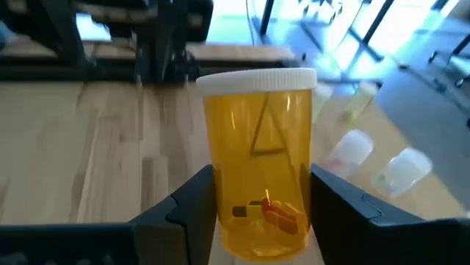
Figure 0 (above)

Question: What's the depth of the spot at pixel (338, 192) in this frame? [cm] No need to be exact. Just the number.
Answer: 8

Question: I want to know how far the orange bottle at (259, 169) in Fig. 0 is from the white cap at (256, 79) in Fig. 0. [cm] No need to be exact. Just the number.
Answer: 3

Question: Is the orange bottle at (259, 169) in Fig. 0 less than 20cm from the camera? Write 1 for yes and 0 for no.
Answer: 1

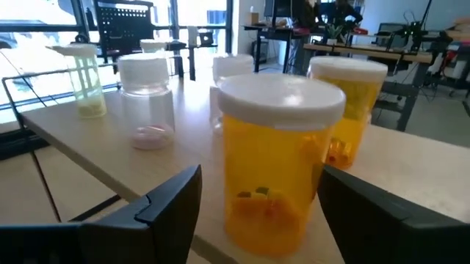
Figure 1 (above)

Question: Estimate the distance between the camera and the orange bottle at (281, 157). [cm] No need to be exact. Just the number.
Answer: 8

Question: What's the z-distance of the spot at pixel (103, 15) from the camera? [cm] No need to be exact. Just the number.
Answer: 185

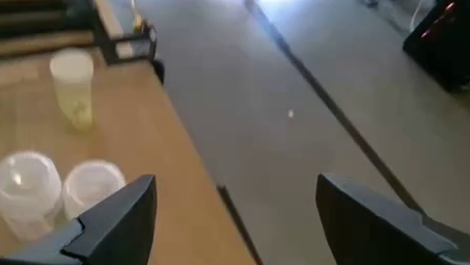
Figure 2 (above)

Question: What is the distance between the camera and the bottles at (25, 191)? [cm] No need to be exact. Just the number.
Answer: 16

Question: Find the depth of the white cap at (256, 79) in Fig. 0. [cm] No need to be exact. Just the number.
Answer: 8

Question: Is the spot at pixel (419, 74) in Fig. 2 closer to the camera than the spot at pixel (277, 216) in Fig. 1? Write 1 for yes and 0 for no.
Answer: 0

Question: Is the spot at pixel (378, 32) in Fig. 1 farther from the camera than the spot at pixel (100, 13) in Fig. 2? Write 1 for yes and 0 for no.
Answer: 1

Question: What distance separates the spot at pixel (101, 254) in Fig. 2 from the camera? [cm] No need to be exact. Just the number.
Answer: 6

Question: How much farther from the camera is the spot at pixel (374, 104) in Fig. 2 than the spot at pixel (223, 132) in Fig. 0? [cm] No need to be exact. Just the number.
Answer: 198

